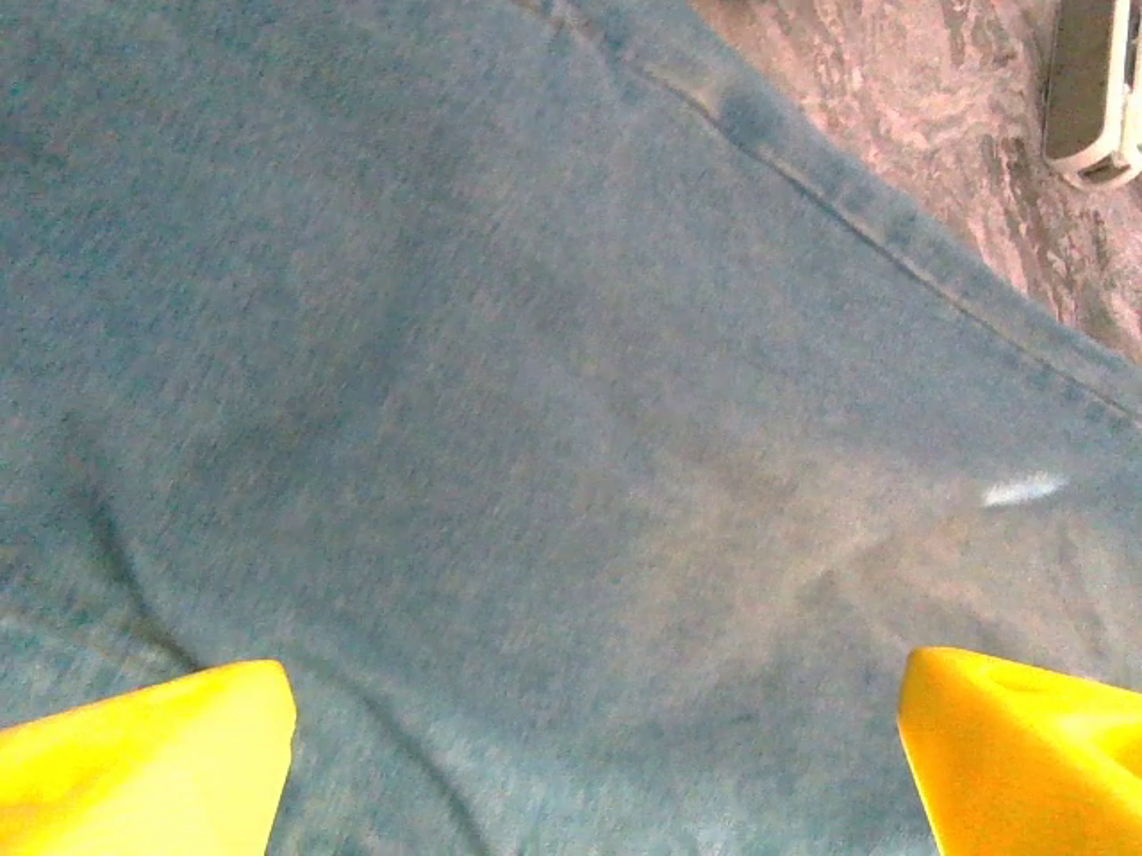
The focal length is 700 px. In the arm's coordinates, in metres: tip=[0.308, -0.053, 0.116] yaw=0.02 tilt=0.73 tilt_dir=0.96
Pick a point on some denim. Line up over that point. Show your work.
Denim: at (473, 366)
Where the gripper would land: (409, 605)
Error right in the image ≈ 0.015 m
Error up in the image ≈ 0.065 m
Image right, in the arm's axes = (cos(yaw), sin(yaw)) = (cos(0.02), sin(0.02)) = (1.000, 0.020)
Image up, in the arm's axes = (-sin(yaw), cos(yaw)) = (-0.020, 1.000)
Move = error right × image right + error up × image up = 0.015 × (1.000, 0.020) + 0.065 × (-0.020, 1.000) = (0.014, 0.065) m
Target = tip + move = (0.308, -0.053) + (0.014, 0.065) = (0.322, 0.012) m
Length of the move = √(0.014² + 0.065²) = 0.066 m
Lined up before the move (within 0.02 m)? 0.066 ≥ 0.02, so no
